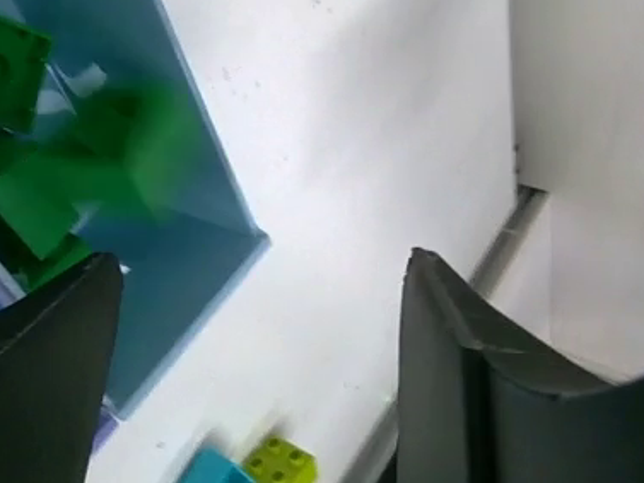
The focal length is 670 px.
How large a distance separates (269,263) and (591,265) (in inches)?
21.12

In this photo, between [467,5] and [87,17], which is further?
[467,5]

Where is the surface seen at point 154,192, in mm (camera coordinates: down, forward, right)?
(-14, 188, -48)

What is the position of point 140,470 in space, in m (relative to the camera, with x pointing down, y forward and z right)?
(0.108, 0.317, -0.086)

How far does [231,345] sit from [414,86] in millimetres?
209

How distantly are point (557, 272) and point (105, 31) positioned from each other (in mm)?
727

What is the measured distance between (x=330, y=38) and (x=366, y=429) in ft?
1.001

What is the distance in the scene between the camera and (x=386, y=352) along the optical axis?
1.703 ft

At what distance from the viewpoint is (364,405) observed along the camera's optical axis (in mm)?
509

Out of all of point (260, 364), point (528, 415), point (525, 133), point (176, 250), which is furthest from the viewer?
point (525, 133)

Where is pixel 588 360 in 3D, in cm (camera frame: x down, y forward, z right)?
(15.2, 90.4, 33.9)

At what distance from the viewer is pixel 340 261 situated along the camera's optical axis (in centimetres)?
42.2

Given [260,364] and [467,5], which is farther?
[467,5]

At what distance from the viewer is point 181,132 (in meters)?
0.194

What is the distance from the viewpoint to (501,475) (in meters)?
0.076

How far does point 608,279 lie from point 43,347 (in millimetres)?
775

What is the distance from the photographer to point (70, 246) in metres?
0.207

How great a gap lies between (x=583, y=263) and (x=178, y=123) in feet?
2.257

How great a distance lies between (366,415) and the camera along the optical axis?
517 millimetres

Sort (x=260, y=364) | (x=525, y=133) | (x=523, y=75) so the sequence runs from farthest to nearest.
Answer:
1. (x=525, y=133)
2. (x=523, y=75)
3. (x=260, y=364)

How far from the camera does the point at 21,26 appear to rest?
187 mm

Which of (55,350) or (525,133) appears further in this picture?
(525,133)

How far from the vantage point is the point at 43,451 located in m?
0.101
